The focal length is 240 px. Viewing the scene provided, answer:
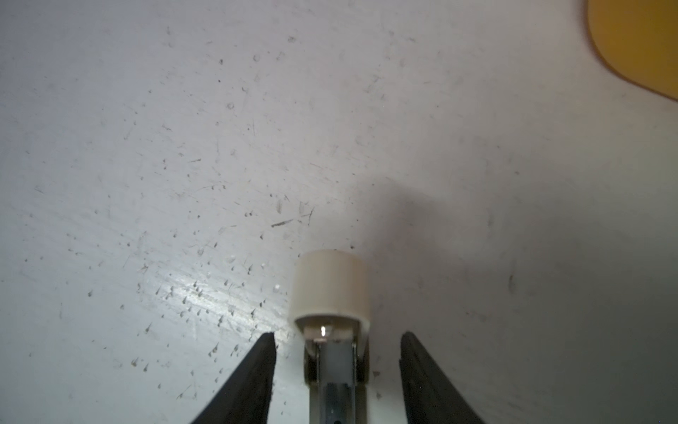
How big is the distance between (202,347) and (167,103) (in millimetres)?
126

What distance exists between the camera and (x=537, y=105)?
12.5cm

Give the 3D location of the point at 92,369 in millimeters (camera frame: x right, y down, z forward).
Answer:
(-130, 80, 125)

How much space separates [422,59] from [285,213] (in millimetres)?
108

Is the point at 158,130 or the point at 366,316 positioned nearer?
the point at 366,316

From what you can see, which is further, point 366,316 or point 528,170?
point 528,170

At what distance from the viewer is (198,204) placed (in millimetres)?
129

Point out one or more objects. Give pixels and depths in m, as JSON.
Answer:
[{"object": "stapler", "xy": [331, 286], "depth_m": 0.059}]

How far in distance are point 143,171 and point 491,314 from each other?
19.8cm

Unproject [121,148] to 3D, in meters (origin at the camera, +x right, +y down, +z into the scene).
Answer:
(-0.121, -0.031, 0.132)

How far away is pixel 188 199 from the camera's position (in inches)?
5.08

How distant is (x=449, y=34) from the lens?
0.13 metres

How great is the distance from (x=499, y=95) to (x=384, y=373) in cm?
14.8

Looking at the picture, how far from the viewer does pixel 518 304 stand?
0.12m

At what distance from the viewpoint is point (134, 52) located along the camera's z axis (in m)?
0.14

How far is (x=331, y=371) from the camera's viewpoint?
3.97 inches

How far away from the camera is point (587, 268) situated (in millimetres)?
120
